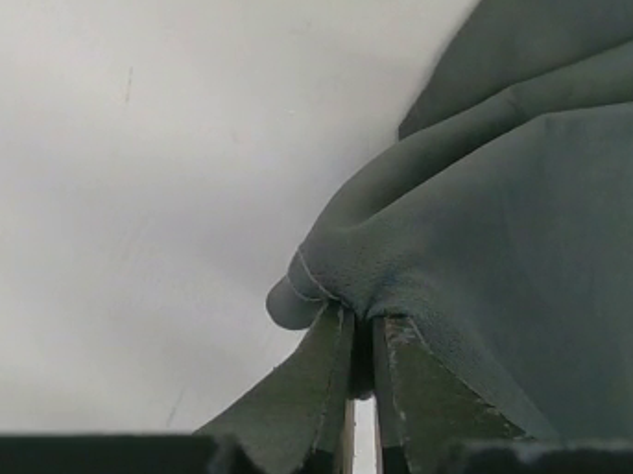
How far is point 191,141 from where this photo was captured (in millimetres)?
350

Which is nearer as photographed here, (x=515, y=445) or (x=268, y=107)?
(x=515, y=445)

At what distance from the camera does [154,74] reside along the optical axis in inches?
13.95

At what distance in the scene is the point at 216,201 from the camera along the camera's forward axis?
13.63 inches

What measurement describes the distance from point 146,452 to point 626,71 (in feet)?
1.125

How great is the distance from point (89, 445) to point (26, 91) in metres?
0.353

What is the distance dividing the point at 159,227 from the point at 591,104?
0.686 feet

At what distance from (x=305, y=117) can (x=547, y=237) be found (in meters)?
0.127

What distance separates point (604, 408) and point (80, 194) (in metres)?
0.257

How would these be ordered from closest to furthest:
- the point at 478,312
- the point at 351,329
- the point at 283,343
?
the point at 351,329 < the point at 478,312 < the point at 283,343

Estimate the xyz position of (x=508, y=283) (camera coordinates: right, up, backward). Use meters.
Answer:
(0.080, -0.020, -0.300)

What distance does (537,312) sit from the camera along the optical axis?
305 millimetres

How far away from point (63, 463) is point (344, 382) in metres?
0.067

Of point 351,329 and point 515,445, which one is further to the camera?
point 351,329

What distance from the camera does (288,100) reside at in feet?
1.155

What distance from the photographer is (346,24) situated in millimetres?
357

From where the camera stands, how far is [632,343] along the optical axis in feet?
1.030

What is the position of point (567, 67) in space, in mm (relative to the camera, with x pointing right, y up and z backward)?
(117, 79, -331)

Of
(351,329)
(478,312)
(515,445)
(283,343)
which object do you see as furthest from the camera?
(283,343)

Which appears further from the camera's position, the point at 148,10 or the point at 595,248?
the point at 148,10

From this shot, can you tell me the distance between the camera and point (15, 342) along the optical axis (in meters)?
0.339

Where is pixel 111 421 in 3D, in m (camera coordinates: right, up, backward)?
(-0.092, -0.083, -0.333)

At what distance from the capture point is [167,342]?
0.338 metres
